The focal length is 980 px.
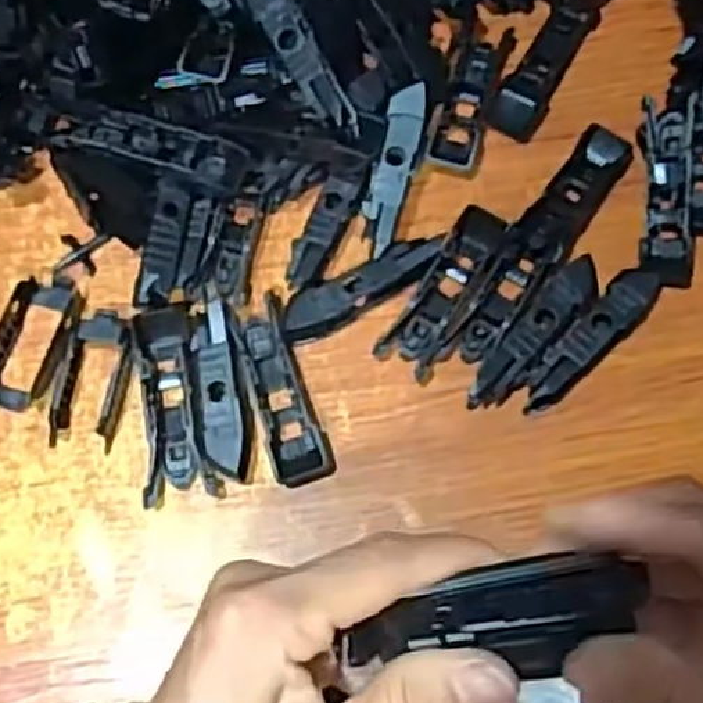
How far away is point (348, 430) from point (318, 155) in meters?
0.102

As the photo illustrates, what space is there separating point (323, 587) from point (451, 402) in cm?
11.8

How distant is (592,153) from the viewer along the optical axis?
0.374 metres

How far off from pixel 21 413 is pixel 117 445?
1.45 inches

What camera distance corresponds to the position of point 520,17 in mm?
397

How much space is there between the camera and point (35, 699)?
327 millimetres

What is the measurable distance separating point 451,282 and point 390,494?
80 millimetres

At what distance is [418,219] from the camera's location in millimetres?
372

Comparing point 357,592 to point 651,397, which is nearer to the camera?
point 357,592

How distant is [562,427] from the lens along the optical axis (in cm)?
34.9

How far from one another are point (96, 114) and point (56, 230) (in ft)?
0.157

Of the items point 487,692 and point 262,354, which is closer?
point 487,692

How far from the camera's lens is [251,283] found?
36.5 centimetres

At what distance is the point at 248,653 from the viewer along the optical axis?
24.1 centimetres

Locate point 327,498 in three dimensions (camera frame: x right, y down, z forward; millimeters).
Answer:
(-8, 50, 343)

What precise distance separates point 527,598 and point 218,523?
127mm

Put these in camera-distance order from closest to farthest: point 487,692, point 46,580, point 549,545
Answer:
point 487,692 → point 549,545 → point 46,580

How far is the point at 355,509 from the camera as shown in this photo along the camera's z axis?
342 mm

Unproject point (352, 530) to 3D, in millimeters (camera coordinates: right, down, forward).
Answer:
(1, 61, 340)

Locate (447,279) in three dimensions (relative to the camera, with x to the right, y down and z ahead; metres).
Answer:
(0.035, -0.027, 0.362)

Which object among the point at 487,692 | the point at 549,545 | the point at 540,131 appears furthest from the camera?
the point at 540,131

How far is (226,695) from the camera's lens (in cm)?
24.0

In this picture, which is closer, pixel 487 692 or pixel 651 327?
pixel 487 692
